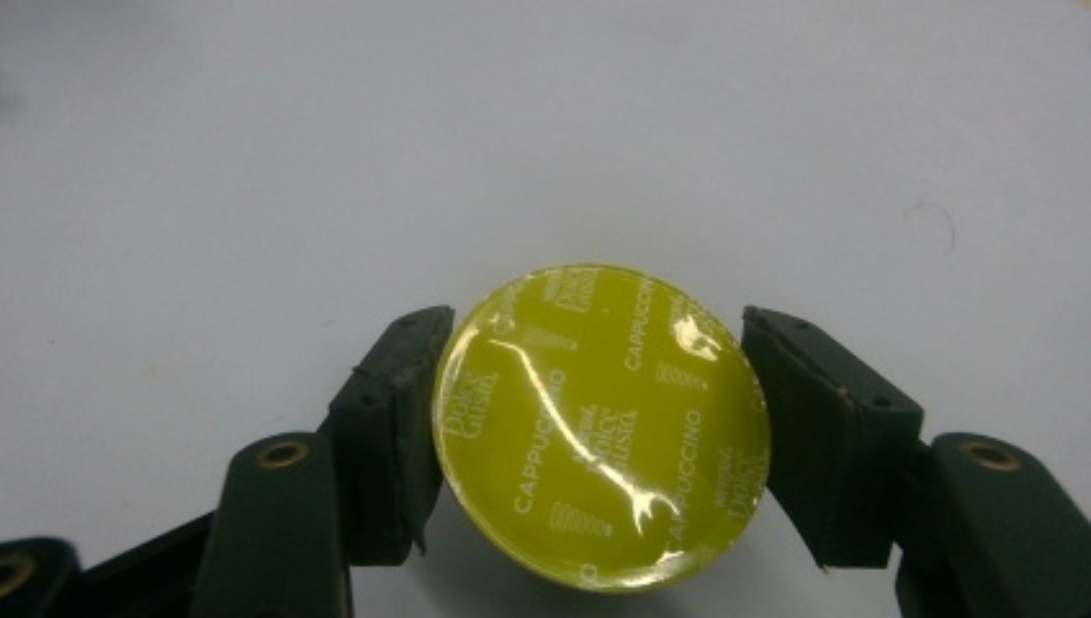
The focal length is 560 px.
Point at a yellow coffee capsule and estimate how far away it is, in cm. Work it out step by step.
Pixel: (600, 421)
Edges: (433, 428), (768, 428)
Apparent size = 768 - 433 = 335 px
Real size: about 4.3 cm
Depth = focal length * real size / apparent size = 560 * 4.3 / 335 = 7.2 cm
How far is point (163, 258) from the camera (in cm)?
13.6
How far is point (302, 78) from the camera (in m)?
0.176
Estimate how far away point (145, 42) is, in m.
0.179
